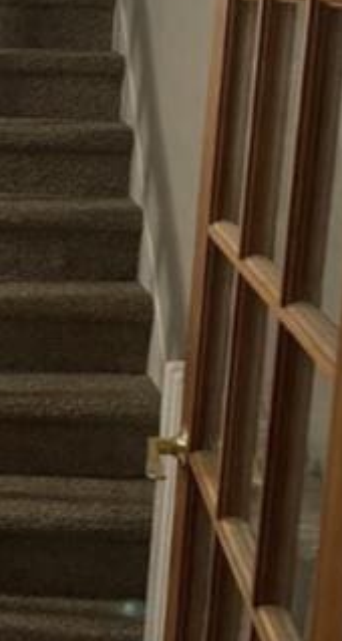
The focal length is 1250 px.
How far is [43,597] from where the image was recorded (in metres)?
2.89

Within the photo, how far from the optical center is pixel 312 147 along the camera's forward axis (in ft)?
4.14

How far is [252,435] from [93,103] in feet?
7.67

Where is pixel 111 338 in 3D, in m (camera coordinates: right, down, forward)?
(-0.15, 0.04, 3.18)

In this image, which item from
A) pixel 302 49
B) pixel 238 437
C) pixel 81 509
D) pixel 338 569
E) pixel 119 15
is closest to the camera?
pixel 338 569

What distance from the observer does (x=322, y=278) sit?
126cm

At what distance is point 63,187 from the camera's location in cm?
353

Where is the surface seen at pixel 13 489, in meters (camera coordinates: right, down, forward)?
(-0.36, 0.38, 2.92)

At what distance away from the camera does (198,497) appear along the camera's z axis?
1.76 m

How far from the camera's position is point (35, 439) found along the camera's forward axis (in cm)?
300

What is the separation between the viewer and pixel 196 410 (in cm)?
177

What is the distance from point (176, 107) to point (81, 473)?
89cm

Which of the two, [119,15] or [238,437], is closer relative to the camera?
[238,437]

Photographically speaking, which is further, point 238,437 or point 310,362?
point 238,437

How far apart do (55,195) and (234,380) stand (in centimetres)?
206

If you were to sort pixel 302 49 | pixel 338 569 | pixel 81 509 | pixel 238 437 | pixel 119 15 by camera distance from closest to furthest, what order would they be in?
pixel 338 569
pixel 302 49
pixel 238 437
pixel 81 509
pixel 119 15

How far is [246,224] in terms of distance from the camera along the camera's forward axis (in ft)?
4.91

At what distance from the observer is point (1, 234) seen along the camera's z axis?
10.8 ft

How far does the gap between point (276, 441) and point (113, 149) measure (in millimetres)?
2256

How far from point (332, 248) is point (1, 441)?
187cm

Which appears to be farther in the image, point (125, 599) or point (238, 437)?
point (125, 599)

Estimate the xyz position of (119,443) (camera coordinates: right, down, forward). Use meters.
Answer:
(-0.12, 0.29, 3.01)

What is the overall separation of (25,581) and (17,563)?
4 cm
